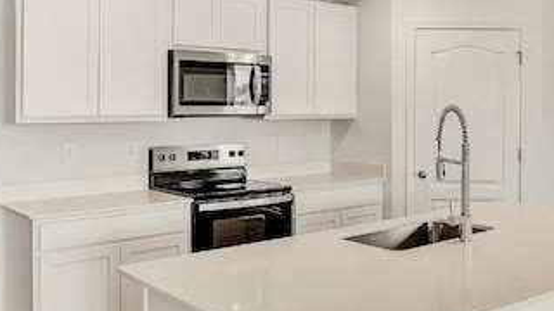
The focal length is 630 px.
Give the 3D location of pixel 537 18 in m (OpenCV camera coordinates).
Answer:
(1.88, -0.99, 4.41)

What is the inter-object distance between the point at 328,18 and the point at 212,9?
3.32 feet

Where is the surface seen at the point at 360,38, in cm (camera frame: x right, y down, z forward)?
(65, -90, 484)

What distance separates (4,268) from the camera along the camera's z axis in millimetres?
3719

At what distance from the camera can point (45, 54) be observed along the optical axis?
3491 millimetres

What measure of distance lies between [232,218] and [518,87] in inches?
90.3

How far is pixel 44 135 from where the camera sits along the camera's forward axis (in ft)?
12.5

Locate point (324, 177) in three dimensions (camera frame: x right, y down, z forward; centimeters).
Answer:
(37, 17, 485)

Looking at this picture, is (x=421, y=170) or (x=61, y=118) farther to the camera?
(x=421, y=170)

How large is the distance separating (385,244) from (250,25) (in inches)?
82.8

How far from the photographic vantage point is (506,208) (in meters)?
3.18

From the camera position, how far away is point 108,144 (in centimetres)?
404

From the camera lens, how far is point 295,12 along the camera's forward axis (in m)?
4.48

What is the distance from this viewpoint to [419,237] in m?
2.81

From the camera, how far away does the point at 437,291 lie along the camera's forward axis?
5.95ft

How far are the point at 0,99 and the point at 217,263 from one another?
2.11 metres

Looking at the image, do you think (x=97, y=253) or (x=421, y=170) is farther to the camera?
(x=421, y=170)

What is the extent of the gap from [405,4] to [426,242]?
2.31 metres

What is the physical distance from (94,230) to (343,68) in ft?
7.46

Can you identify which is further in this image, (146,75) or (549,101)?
(549,101)

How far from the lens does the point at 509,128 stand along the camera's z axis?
449cm
